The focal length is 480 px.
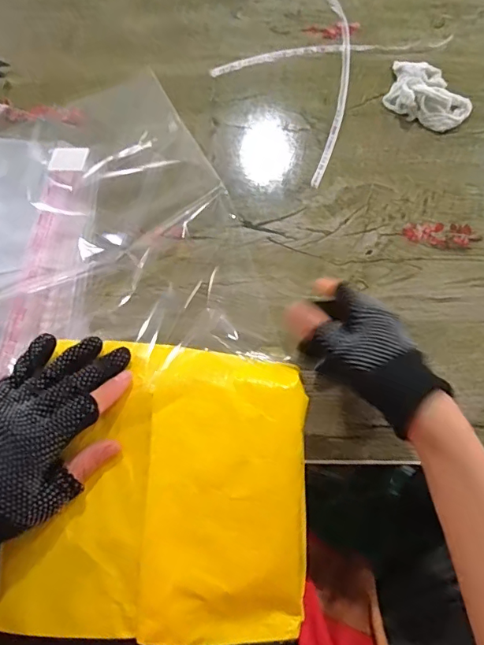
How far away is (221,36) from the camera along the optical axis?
55.4 centimetres

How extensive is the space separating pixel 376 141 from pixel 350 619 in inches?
18.74

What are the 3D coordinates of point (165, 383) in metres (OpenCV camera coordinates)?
(-0.057, 0.045, 0.358)

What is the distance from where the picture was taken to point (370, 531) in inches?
30.38

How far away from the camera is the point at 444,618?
1.356ft

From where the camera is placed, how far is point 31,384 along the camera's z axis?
0.344 meters

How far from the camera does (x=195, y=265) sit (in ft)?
1.536

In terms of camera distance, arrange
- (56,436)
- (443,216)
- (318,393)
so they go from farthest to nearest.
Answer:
1. (443,216)
2. (318,393)
3. (56,436)

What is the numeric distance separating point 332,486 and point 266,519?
0.484 m

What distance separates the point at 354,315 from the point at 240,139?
0.844 feet

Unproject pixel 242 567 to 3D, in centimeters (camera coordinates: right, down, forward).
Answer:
(0.0, 16.4, 33.2)

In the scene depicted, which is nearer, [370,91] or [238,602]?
[238,602]

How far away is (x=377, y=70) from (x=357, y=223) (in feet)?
0.662

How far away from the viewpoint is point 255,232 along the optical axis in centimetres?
48.0

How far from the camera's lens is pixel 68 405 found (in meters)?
0.333

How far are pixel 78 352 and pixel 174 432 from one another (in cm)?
9.7

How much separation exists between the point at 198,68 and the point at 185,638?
1.788 feet

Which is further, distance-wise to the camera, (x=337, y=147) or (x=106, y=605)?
(x=337, y=147)

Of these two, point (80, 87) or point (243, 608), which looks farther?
point (80, 87)

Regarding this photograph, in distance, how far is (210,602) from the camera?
13.00 inches

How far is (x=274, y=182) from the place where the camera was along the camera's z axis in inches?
19.59

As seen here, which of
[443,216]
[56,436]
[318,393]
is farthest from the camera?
[443,216]

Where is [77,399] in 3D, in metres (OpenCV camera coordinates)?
(-0.114, 0.053, 0.336)
